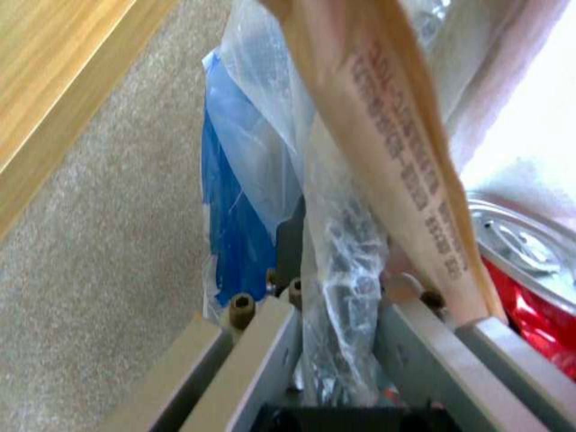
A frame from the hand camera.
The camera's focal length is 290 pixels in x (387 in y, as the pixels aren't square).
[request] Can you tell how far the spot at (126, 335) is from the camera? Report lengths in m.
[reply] 0.372 m
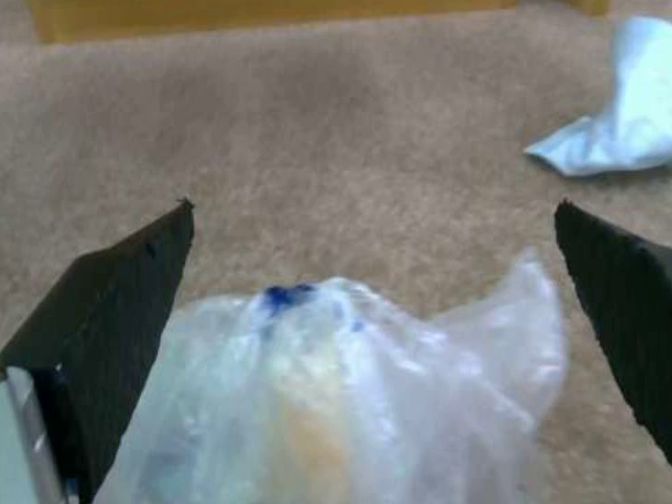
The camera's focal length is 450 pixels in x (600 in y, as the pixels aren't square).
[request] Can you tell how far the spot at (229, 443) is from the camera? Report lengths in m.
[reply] 0.143 m
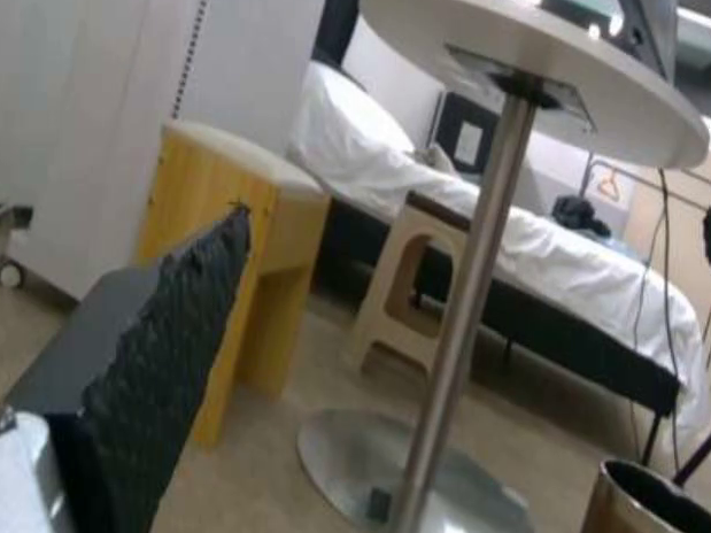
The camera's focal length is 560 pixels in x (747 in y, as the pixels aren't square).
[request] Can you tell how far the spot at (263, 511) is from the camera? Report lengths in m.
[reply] 0.961 m
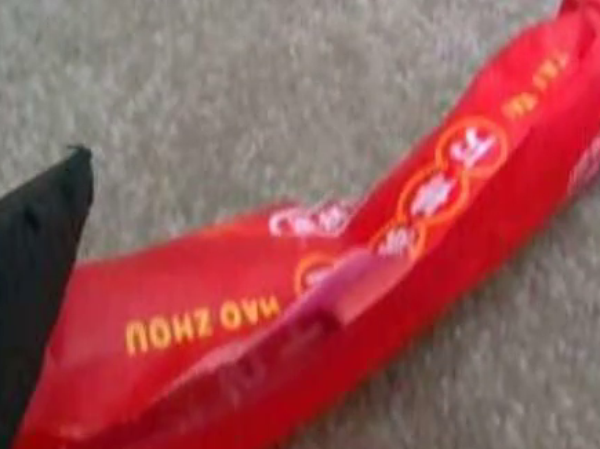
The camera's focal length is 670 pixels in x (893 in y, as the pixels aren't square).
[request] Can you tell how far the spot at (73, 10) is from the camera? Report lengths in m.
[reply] 0.260 m
